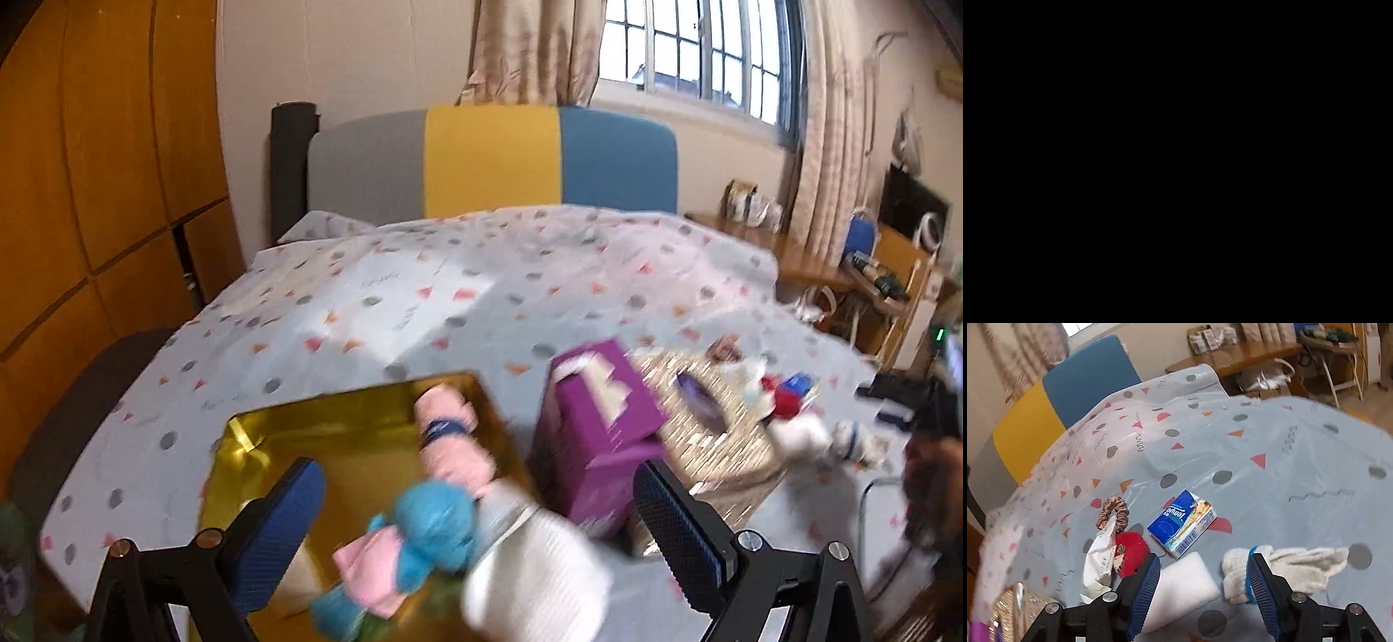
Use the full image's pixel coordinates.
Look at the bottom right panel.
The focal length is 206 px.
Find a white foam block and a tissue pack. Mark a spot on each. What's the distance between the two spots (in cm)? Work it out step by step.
White foam block: pixel (1185, 586), depth ≈ 19.4 cm
Tissue pack: pixel (1183, 523), depth ≈ 23.6 cm
Offset across the image ≈ 6.1 cm
Depth offset = 23.6 - 19.4 = 4.2 cm
Total distance = sqrt(offset across the image^2 + depth offset^2) = sqrt(6.1^2 + 4.2^2) = 7.4 cm
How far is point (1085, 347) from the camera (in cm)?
57.9
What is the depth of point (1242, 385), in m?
0.76
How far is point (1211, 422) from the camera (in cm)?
41.0
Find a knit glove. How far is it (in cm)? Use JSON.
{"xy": [1298, 566], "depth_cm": 15.1}
